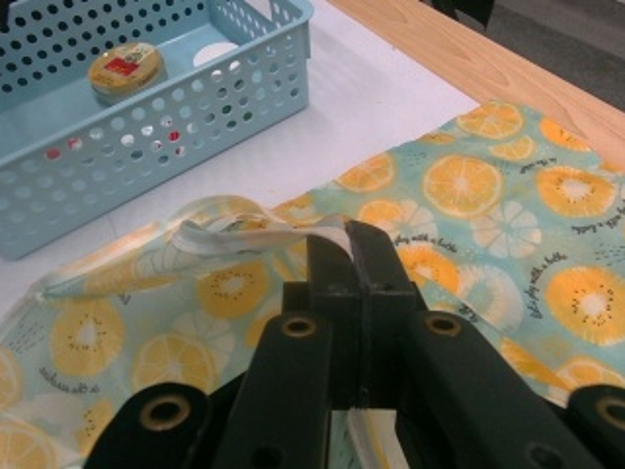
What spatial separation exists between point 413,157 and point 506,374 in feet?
0.883

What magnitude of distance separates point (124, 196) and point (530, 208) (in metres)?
0.289

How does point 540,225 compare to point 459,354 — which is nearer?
point 459,354

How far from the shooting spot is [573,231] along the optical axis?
0.867 feet

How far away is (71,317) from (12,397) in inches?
1.97

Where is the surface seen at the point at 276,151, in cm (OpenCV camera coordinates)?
(-2.9, -6.7, 34.4)

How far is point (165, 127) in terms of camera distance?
298 mm

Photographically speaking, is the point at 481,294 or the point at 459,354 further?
the point at 481,294

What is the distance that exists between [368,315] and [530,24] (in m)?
1.759

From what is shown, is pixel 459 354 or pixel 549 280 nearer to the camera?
pixel 459 354

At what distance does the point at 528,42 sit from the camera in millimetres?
1434

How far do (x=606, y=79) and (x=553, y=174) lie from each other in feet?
4.300

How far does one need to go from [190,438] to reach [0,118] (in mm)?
470

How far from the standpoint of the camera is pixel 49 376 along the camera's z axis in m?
0.229

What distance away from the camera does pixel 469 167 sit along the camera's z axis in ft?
0.988

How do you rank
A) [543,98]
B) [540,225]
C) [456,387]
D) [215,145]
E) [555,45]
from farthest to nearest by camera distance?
[555,45] → [543,98] → [215,145] → [540,225] → [456,387]

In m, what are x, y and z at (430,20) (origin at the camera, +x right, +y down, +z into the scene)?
(0.129, -0.234, 0.464)

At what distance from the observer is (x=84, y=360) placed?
236 mm

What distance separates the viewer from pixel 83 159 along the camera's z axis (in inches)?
10.93

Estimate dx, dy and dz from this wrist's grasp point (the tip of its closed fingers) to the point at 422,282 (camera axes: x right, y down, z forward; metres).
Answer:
(0.061, 0.023, 0.151)

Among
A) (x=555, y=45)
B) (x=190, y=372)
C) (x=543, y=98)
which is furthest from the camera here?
(x=555, y=45)

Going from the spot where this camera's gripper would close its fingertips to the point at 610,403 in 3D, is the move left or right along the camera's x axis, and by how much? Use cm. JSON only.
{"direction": "right", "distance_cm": 3.4}

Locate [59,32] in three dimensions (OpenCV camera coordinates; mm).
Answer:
(-238, -191, 393)

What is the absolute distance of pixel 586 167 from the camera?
0.965 feet

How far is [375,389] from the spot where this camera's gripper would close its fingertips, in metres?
0.039

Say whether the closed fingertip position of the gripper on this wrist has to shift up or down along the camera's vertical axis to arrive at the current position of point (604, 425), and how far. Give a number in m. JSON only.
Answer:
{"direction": "down", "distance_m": 0.018}

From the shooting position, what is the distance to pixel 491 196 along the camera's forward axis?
0.288 metres
